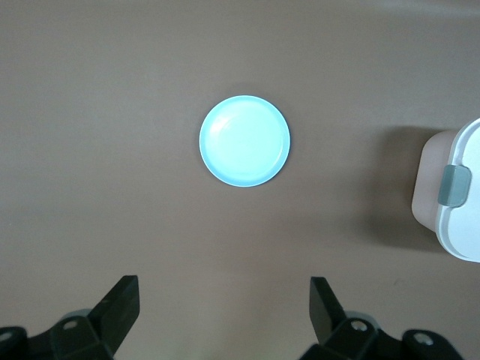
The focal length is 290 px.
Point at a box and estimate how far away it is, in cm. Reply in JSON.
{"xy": [459, 196], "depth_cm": 44.9}
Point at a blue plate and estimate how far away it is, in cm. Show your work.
Location: (244, 141)
Edges: (244, 95), (244, 187)
Apparent size = 187 - 95 = 92 px
Actual size: about 18.6 cm
Depth = focal length * actual size / apparent size = 290 * 18.6 / 92 = 58.6 cm
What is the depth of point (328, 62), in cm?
58.2
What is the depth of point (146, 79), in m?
0.605
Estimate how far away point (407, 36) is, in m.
0.568
